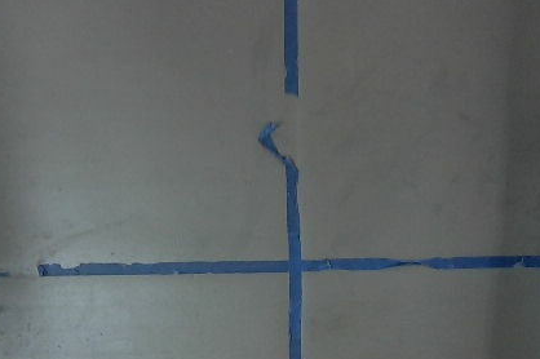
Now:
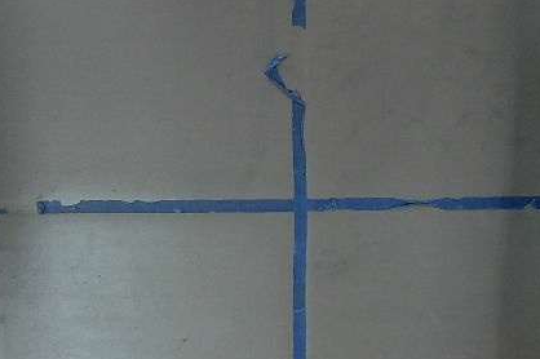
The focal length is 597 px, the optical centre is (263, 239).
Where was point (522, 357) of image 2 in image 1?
out of view
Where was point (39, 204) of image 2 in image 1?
[40, 267]
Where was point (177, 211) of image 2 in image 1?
[175, 272]
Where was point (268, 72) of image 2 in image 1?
[261, 139]
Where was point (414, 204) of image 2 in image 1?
[406, 264]
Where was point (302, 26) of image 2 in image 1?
[295, 94]
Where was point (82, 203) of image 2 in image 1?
[81, 266]
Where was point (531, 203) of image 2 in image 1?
[520, 262]
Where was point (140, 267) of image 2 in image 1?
[140, 326]
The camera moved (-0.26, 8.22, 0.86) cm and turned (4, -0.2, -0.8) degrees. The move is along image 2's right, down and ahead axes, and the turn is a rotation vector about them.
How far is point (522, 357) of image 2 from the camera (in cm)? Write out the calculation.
Same point in image 1: out of view, so can't triangulate
Depth by eye ≈ 48.1 cm
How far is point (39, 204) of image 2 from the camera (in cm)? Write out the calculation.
Same point in image 1: (40, 267)
Lens distortion: small
Without the rotation = (40, 267) rotated by (-4, 0.2, 0.8) degrees = (40, 306)
Disparity in y = 306 - 204 = 102 px
Pixels from centre = 306 - 239 = 67 px
Depth = (focal length × move down - pixels from centre × move ahead) / disparity = (597 × 8.22 - 67 × 0.86) / 102 = (4907.34 - 57.62) / 102 = 4849.72 / 102 = 47.5 cm
